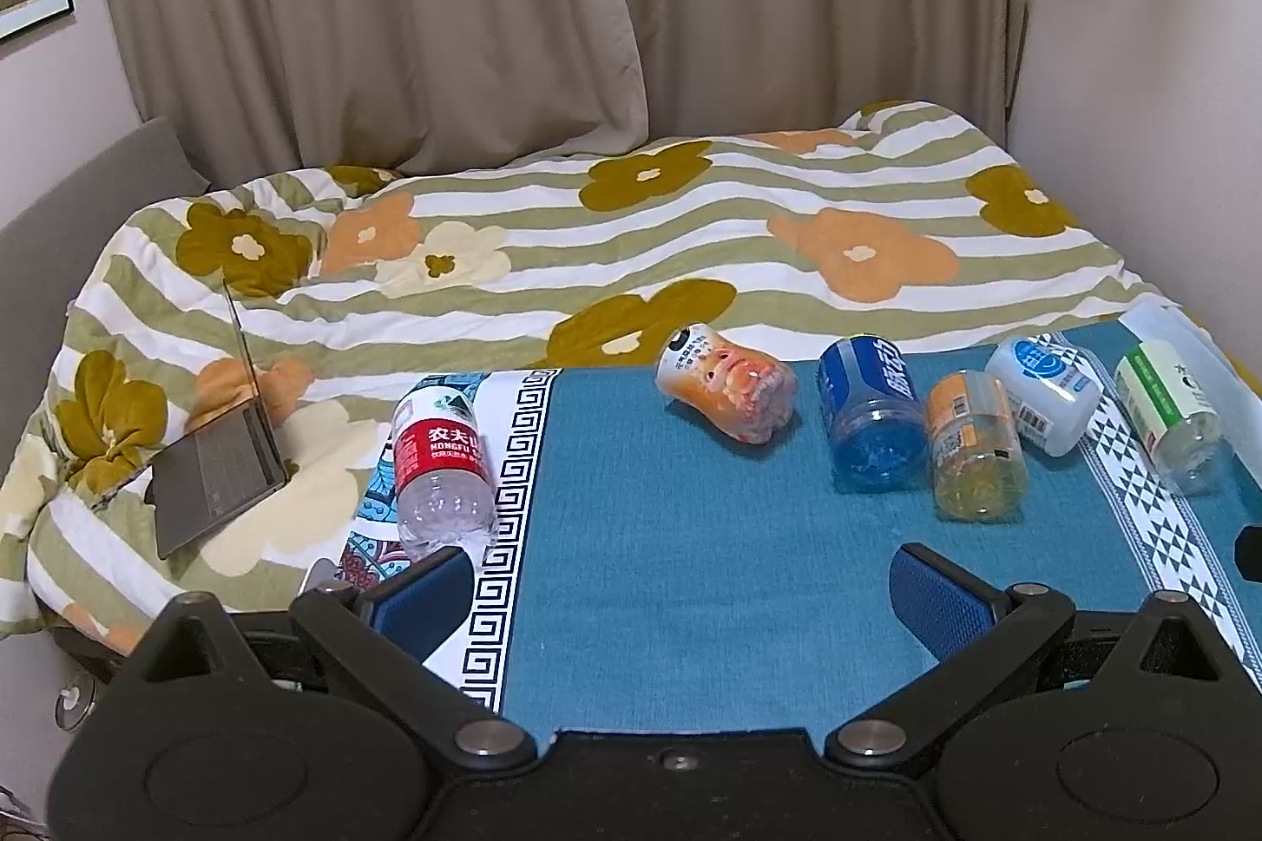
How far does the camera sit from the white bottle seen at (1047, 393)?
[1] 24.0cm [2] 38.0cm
2
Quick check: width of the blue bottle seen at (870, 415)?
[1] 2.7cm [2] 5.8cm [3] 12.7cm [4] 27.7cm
2
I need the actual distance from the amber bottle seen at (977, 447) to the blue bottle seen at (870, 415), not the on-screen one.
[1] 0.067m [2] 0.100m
1
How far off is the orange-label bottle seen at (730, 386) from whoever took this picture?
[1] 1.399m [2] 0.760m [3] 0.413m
3
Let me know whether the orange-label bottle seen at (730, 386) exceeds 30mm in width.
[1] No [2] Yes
2
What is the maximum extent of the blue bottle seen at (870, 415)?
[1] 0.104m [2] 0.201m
1
